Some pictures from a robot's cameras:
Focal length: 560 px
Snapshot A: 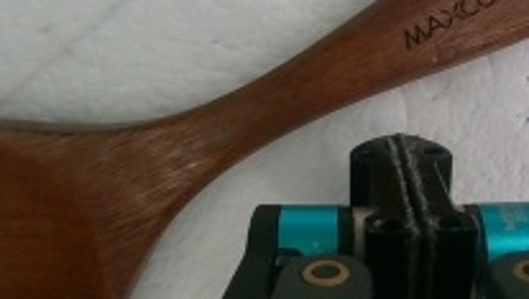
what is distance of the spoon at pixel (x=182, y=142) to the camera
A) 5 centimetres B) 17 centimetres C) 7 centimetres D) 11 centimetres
D) 11 centimetres
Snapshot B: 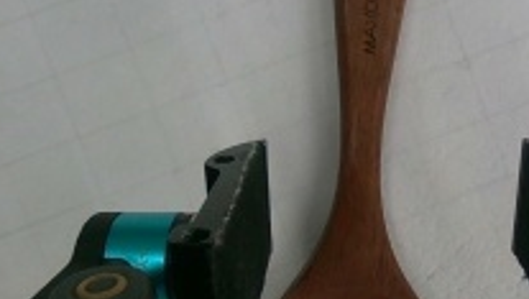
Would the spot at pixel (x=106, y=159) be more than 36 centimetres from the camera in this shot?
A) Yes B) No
B) No
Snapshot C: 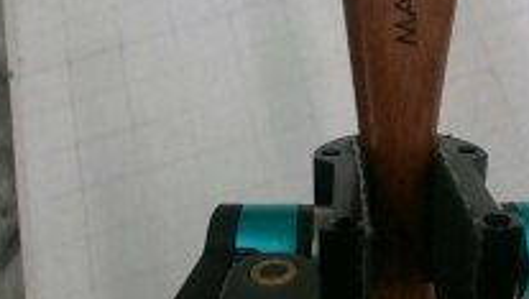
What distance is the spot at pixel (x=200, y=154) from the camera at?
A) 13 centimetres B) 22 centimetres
B) 22 centimetres
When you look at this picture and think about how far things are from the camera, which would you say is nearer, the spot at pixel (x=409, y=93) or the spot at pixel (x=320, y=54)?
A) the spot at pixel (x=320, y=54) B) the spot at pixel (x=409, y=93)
B) the spot at pixel (x=409, y=93)
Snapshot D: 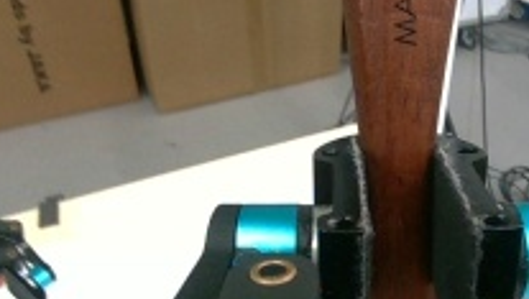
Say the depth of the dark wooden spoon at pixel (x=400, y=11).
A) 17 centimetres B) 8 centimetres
B) 8 centimetres
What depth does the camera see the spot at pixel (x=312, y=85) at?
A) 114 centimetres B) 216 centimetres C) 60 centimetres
B) 216 centimetres
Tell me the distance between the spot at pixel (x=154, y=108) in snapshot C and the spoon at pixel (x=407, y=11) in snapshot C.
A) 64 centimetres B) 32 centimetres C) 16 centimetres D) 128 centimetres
C) 16 centimetres
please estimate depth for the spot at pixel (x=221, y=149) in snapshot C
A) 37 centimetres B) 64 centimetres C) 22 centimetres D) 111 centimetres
C) 22 centimetres
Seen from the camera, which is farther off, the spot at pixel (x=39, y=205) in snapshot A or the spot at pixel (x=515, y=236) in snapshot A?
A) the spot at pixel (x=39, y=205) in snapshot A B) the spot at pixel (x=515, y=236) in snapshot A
A) the spot at pixel (x=39, y=205) in snapshot A
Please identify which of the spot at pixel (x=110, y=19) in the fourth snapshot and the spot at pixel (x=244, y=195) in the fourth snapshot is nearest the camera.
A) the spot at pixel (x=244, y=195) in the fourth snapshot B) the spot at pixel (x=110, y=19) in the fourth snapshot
A) the spot at pixel (x=244, y=195) in the fourth snapshot
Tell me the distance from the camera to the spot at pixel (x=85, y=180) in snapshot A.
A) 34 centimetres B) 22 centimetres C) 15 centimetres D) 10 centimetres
D) 10 centimetres
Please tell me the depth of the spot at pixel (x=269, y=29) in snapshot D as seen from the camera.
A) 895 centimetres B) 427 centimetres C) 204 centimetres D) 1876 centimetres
C) 204 centimetres
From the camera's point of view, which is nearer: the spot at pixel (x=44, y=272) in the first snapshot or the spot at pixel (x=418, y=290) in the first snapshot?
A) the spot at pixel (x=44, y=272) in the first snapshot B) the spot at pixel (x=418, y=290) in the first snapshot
B) the spot at pixel (x=418, y=290) in the first snapshot
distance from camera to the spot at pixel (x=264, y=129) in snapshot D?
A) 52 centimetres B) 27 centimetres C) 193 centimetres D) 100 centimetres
C) 193 centimetres
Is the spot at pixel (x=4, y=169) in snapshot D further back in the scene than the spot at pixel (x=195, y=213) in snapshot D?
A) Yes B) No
A) Yes
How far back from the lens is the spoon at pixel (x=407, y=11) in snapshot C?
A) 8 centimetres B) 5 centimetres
A) 8 centimetres
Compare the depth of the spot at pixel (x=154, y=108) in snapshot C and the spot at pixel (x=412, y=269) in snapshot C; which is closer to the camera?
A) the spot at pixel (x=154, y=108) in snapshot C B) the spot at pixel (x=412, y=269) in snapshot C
B) the spot at pixel (x=412, y=269) in snapshot C
